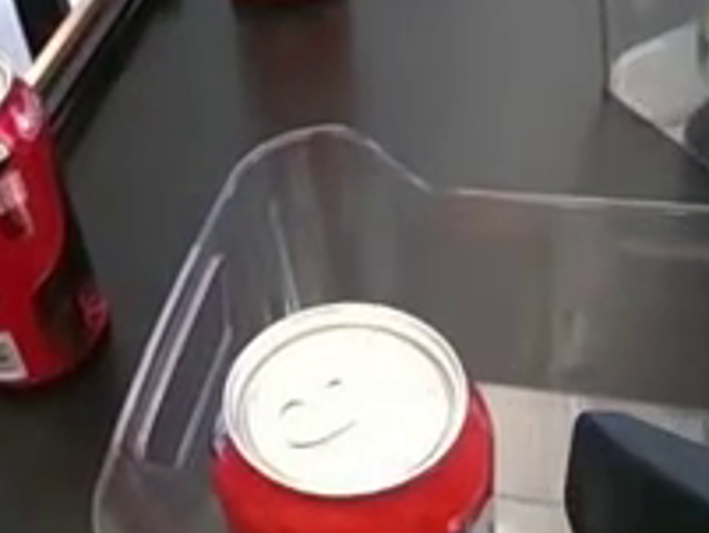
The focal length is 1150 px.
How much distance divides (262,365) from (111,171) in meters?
0.28

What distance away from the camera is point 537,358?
410 millimetres

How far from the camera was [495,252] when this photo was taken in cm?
38.1

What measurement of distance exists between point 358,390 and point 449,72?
1.056 ft

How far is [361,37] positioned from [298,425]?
1.189 feet

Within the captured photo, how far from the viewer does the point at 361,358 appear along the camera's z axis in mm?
266

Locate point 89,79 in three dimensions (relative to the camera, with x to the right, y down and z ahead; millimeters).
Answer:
(-135, -96, 570)

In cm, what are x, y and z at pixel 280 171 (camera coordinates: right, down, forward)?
(-2.4, -2.9, 35.5)

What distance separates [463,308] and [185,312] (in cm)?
11.5

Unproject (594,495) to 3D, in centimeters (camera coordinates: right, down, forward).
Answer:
(2.1, 2.1, 10.8)

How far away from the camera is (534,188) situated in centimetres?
49.4

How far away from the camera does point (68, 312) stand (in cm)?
41.6

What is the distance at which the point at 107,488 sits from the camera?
0.27 metres

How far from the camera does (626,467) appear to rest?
0.10 metres

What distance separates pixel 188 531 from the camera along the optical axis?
305mm

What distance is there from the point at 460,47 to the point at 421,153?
3.14 inches

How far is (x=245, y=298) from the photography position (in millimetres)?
345
